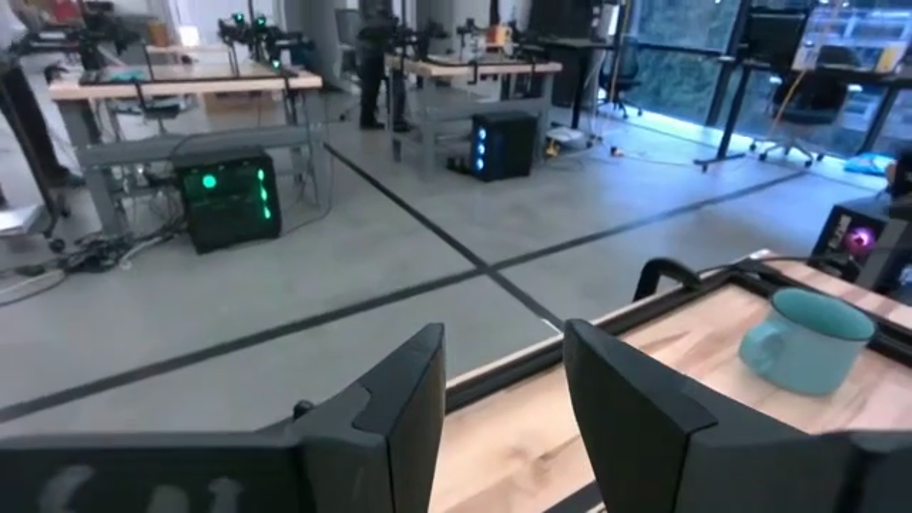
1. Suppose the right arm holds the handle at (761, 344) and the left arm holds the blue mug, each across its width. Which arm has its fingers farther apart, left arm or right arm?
left arm
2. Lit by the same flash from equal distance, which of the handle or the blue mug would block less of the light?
the handle
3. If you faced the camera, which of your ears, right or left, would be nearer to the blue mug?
left
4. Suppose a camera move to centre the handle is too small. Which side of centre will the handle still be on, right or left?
right
